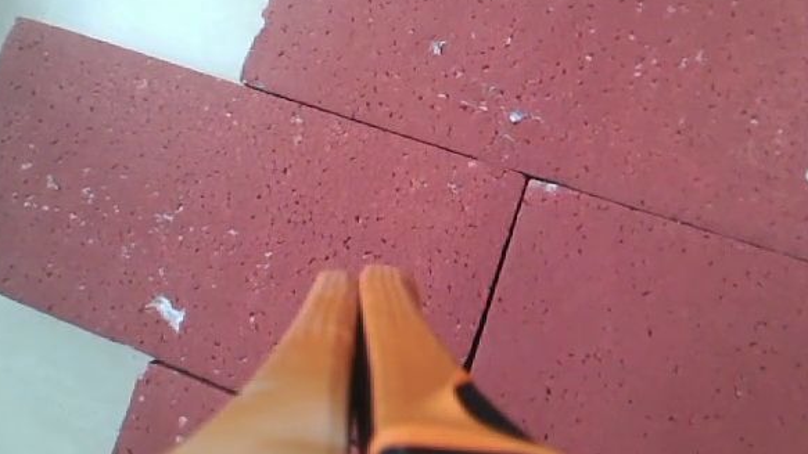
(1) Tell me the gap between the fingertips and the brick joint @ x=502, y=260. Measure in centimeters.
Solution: Close to 15.4 cm.
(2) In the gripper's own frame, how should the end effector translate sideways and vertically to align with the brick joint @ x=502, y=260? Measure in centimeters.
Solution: It's 5.5 cm to the right and 6.4 cm down in the gripper's frame.
